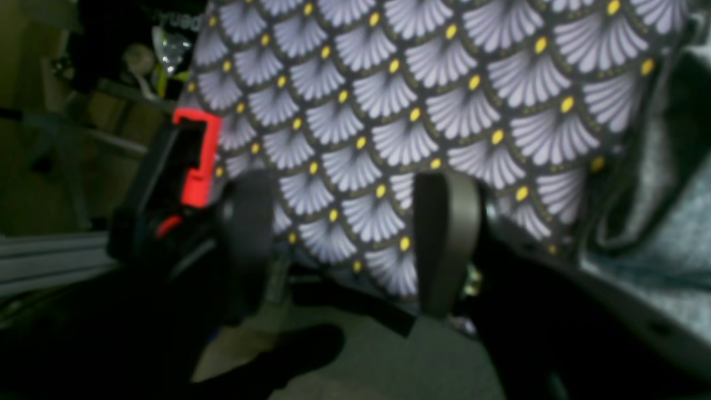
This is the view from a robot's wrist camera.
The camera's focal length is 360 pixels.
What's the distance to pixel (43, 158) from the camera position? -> Pixel (43, 158) sits about 150.9 cm away.
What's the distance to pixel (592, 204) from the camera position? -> Pixel (592, 204) sits about 14.4 cm away.
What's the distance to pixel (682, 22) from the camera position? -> Pixel (682, 22) sits about 13.8 cm away.
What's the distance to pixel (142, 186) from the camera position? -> Pixel (142, 186) sits about 17.8 cm away.
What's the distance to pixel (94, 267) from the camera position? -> Pixel (94, 267) sits about 47.2 cm away.
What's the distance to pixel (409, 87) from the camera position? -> Pixel (409, 87) sits about 17.6 cm away.
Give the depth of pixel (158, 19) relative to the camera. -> That's 82.7 cm.
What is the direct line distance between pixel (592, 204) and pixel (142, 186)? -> About 20.7 cm.
